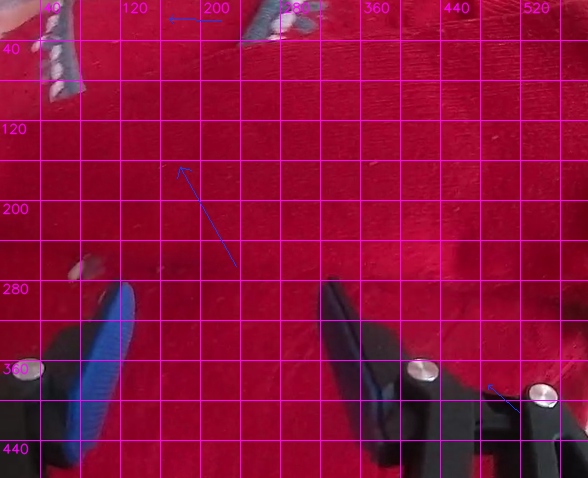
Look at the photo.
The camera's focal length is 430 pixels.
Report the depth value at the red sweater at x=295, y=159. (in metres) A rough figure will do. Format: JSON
{"estimate_m": 0.18}

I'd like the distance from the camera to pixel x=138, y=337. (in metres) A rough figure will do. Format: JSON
{"estimate_m": 0.19}

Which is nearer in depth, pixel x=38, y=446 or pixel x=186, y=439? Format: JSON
{"estimate": "pixel x=38, y=446"}

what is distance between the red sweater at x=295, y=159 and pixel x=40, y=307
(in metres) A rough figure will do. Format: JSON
{"estimate_m": 0.16}

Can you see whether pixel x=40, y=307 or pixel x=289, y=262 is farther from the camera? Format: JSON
{"estimate": "pixel x=40, y=307"}

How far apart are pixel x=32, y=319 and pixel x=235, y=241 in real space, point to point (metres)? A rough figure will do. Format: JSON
{"estimate_m": 0.13}

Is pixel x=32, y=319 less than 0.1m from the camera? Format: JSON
{"estimate": false}

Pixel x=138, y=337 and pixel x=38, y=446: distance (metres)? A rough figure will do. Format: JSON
{"estimate_m": 0.13}

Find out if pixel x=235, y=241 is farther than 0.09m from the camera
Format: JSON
{"estimate": true}

